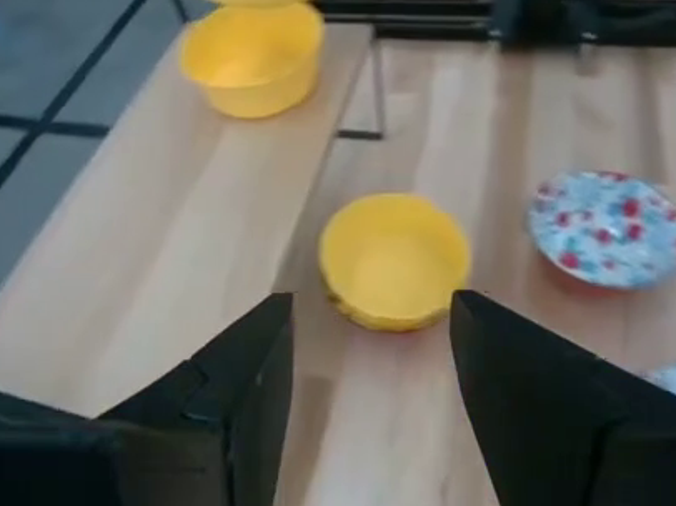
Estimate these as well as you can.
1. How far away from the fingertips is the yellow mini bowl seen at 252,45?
Roughly 0.418 metres
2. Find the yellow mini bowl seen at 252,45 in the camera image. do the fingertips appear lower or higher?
Lower
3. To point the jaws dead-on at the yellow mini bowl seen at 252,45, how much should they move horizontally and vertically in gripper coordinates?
0.079 metres left, 0.042 metres up
